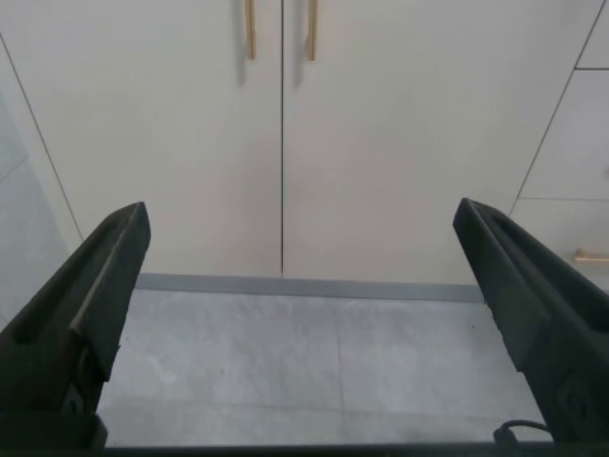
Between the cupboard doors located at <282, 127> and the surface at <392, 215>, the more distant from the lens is the surface at <392, 215>.
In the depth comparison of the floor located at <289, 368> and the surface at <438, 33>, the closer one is the surface at <438, 33>.
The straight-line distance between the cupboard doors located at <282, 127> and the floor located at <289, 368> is 52 centimeters.
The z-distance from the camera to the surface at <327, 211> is 78 centimeters.
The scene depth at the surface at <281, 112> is 65 centimeters.
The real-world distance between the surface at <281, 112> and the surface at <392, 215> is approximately 29 centimeters.
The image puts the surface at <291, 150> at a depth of 69 centimeters.
